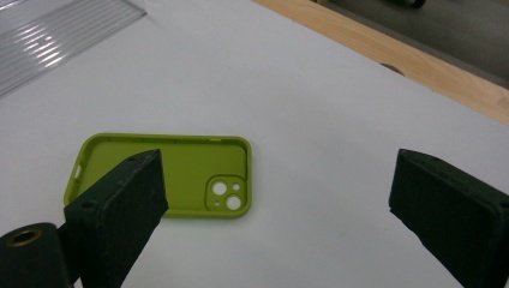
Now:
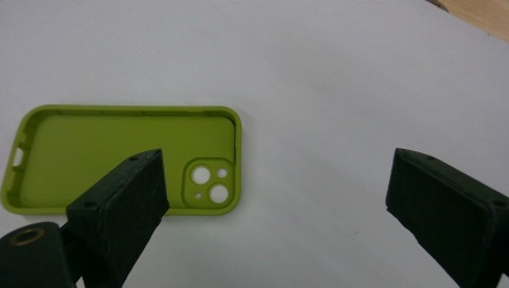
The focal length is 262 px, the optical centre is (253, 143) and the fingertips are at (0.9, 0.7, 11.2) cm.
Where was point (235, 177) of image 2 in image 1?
[247, 190]
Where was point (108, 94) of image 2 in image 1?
[147, 127]
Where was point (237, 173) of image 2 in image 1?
[248, 186]
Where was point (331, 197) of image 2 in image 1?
[327, 207]
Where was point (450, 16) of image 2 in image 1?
[406, 78]
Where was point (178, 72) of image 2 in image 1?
[201, 112]
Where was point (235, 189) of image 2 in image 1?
[247, 198]
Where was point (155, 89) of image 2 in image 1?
[183, 124]
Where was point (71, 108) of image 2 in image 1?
[121, 136]
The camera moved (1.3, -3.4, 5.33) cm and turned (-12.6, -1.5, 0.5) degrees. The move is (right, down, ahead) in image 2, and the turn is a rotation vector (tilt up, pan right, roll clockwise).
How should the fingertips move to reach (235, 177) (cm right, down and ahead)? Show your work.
Same point in image 1: (247, 190)
Lens distortion: small
Corrected for the turn = (247, 190) rotated by (12.6, 1.5, -0.5) degrees = (254, 132)
Disparity in y = 132 - 177 = -45 px
Pixels from centre = 132 - 143 = -11 px
Depth = (focal length * move down - pixels from centre * move ahead) / disparity = (262 * (-3.4) - (-11) * 5.33) / (-45) = (-890.8 - (-58.63)) / (-45) = -832.17 / (-45) = 18.5 cm
Right of the camera = (x - centre x) * depth / focal length = (235 - 253) * 18.5 / 262 = -1.3 cm
Down from the camera = (y - centre y) * depth / focal length = (177 - 143) * 18.5 / 262 = 2.4 cm
Offset = (right, down, depth) - fingertips = (-1.3, 2.4, 18.5) - (0.9, 0.7, 11.2) = (-2.2, 1.7, 7.3) cm
Is that point where the fingertips would close? no
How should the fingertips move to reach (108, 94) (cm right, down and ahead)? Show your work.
Same point in image 1: (147, 127)
Lens distortion: small
Corrected for the turn = (147, 127) rotated by (12.6, 1.5, -0.5) degrees = (151, 69)
Disparity in x = 151 - 108 = 43 px
Pixels from centre = 151 - 253 = -102 px
Depth = (focal length * move right - pixels from centre * move ahead) / disparity = (262 * 1.3 - (-102) * 5.33) / 43 = (340.6 - (-543.66)) / 43 = 884.26 / 43 = 20.6 cm
Right of the camera = (x - centre x) * depth / focal length = (108 - 253) * 20.6 / 262 = -11.4 cm
Down from the camera = (y - centre y) * depth / focal length = (94 - 143) * 20.6 / 262 = -3.9 cm
Offset = (right, down, depth) - fingertips = (-11.4, -3.9, 20.6) - (0.9, 0.7, 11.2) = (-12.3, -4.6, 9.4) cm
Is that point where the fingertips would close? no
